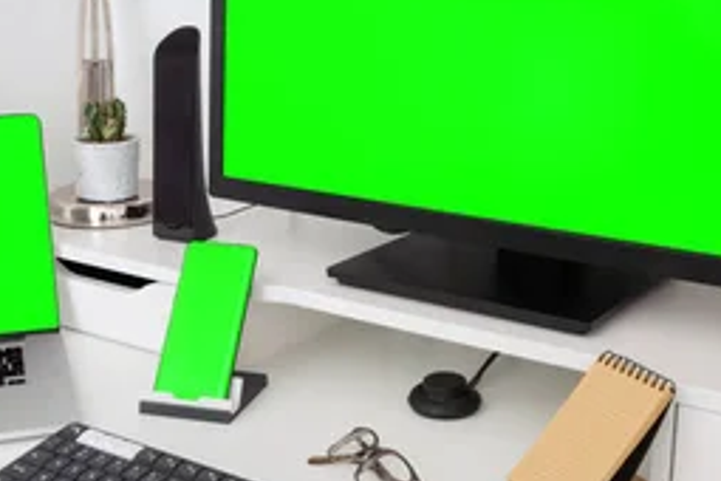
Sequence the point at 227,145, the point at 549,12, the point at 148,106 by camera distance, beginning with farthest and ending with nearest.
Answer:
the point at 148,106, the point at 227,145, the point at 549,12

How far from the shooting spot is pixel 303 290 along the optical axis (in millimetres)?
1072

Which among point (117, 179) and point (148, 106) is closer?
point (117, 179)

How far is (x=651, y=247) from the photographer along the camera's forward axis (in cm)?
91

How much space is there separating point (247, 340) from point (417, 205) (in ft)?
0.74

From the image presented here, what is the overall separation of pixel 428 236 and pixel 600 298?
0.20 m

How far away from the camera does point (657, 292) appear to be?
3.43 ft

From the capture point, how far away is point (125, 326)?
3.85 feet

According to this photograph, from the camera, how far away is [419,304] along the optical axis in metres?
1.02

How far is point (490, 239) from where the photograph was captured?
39.3 inches

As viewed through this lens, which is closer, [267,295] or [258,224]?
[267,295]

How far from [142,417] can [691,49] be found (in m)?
0.57

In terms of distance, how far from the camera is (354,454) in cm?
95

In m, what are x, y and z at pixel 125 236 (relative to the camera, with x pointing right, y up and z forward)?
(-0.26, 0.00, 1.25)

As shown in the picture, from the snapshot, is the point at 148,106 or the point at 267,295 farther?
the point at 148,106

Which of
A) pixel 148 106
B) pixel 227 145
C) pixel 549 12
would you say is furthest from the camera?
pixel 148 106

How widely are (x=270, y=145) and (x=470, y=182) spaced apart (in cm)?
23

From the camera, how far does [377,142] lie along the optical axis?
1.06m

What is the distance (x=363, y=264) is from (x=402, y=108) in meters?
0.16

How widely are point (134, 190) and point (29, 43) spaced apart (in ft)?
1.01

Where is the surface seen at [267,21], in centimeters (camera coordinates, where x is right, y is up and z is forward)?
(-9, 21, 111)

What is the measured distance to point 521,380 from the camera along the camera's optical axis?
110cm

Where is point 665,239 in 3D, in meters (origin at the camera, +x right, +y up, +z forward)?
(0.25, 0.00, 0.90)
